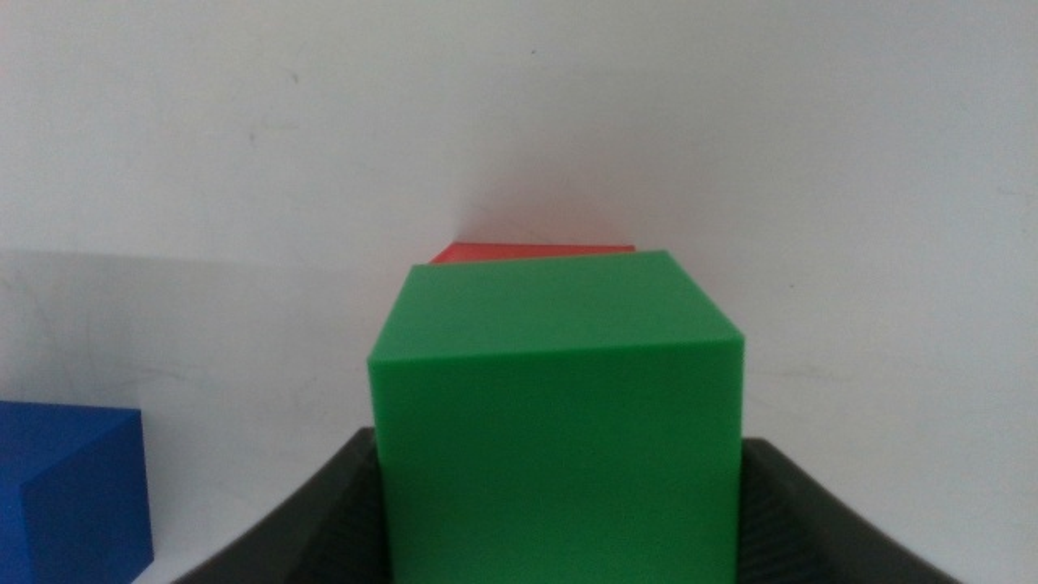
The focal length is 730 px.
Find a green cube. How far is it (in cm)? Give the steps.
Pixel: (557, 364)
Edges: (375, 417), (740, 417)
Apparent size = 740 − 375 = 365 px
True size ≈ 5.1 cm
Distance = focal length × true size ÷ apparent size = 730 × 5.1 ÷ 365 = 10.2 cm
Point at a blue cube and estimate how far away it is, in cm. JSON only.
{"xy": [73, 484], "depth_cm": 18.3}
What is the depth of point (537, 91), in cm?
19.0
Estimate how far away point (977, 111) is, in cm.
18.5
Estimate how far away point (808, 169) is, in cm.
19.1
